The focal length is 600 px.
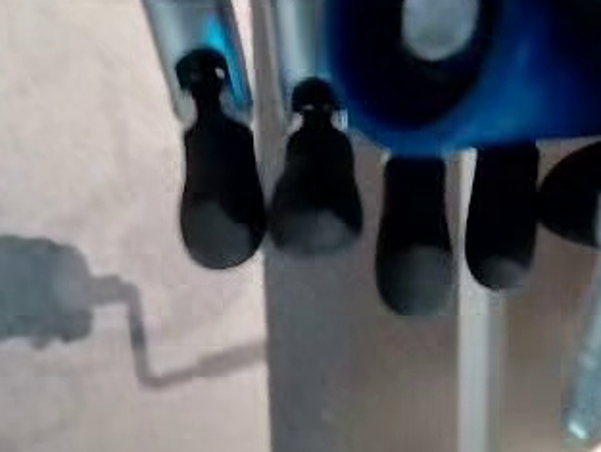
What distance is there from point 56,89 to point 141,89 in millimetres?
62

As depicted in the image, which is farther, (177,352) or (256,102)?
(256,102)

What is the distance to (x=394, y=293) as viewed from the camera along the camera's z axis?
0.371 ft

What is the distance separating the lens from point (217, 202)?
0.350 feet

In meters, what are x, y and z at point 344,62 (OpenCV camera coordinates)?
(0.006, -0.021, 0.084)

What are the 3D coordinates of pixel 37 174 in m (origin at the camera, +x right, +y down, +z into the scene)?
(-0.186, -0.034, 0.479)

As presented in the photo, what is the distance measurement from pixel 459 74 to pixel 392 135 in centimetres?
1.1

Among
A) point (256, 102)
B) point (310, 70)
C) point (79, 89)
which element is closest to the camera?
point (310, 70)

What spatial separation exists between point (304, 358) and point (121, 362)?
184 mm

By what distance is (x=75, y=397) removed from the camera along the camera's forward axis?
49.2 centimetres

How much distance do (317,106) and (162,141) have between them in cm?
42.1

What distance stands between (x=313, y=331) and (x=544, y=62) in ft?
1.87

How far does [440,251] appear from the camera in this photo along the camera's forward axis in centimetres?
11.1

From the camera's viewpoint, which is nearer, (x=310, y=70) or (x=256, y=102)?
(x=310, y=70)

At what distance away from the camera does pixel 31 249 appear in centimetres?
47.7

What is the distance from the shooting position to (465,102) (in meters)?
0.08

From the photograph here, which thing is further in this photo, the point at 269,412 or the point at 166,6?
the point at 269,412

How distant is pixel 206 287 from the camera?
0.56 metres

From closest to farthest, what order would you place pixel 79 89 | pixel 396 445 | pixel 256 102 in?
pixel 79 89 → pixel 256 102 → pixel 396 445

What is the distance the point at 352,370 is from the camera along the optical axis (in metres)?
0.66

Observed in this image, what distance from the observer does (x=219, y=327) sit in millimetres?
564

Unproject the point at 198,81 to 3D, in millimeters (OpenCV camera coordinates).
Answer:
(-18, -26, 119)

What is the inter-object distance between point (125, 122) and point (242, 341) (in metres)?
0.21
